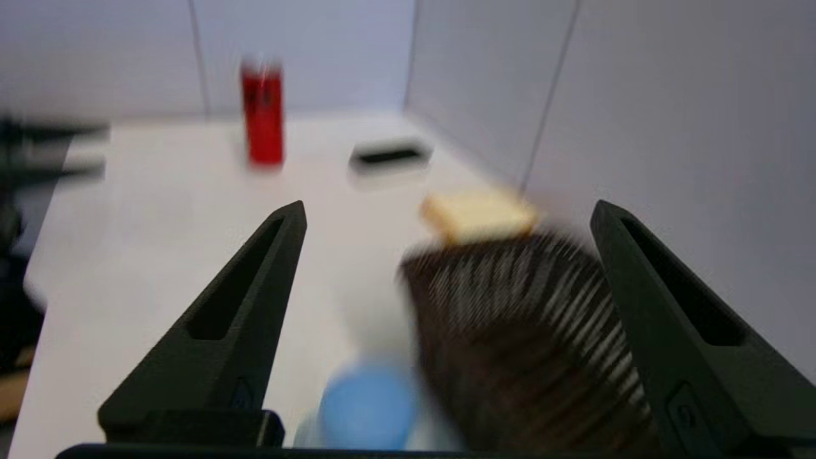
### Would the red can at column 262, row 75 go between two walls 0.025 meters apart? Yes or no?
No

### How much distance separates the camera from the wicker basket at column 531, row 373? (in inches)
About 14 inches

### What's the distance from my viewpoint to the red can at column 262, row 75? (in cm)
About 58 centimeters

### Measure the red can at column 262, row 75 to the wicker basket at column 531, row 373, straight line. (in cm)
About 52 centimeters

